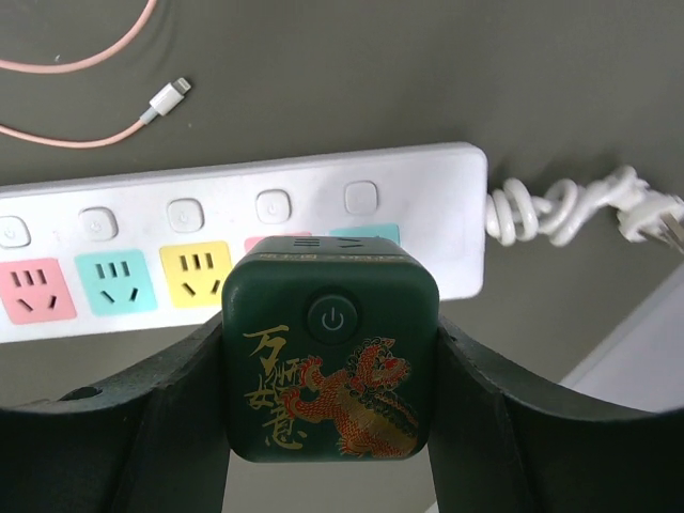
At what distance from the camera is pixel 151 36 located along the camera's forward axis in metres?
0.20

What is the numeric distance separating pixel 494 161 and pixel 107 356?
25.5 cm

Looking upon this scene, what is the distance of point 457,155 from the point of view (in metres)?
0.20

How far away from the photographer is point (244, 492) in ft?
1.00

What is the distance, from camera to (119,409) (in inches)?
2.48

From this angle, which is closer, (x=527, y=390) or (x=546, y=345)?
(x=527, y=390)

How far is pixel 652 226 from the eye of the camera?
229 mm

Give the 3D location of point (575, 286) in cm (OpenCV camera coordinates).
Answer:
(14.3, 1.7, 25.5)

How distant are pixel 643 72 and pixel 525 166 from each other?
2.84 inches

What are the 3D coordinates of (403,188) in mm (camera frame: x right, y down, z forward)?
(30, -35, 203)

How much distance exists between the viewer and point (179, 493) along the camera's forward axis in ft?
0.28

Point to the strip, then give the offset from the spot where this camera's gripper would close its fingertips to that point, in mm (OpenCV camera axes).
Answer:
[214,203], offset (-57, -47, 50)

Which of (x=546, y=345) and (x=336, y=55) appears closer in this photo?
(x=336, y=55)

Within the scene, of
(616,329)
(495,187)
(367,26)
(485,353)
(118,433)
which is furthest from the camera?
(616,329)

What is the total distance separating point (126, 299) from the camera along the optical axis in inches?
8.36

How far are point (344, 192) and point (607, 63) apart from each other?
0.15 meters

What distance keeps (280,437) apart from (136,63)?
186mm

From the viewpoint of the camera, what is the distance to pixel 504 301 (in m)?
0.26
